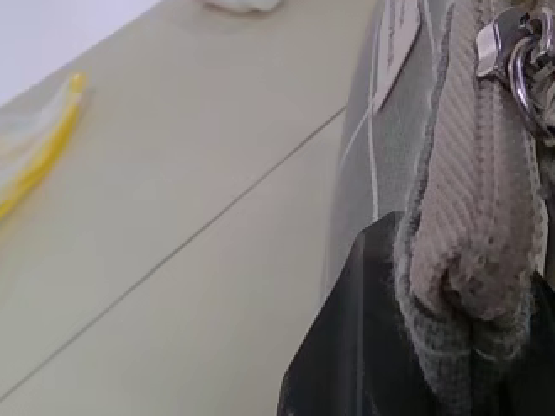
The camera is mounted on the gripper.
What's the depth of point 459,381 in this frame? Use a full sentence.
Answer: The distance between the lens and point 459,381 is 6.3 cm.
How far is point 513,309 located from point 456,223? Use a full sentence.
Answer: The straight-line distance between point 513,309 and point 456,223 is 1.0 cm.
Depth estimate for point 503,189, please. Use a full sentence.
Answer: Relative to the camera, point 503,189 sits at a depth of 6.2 cm.
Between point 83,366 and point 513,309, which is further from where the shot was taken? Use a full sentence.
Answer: Out of point 513,309 and point 83,366, the one further from the camera is point 83,366.
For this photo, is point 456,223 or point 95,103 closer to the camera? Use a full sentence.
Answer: Measured from the camera, the closer of point 456,223 and point 95,103 is point 456,223.
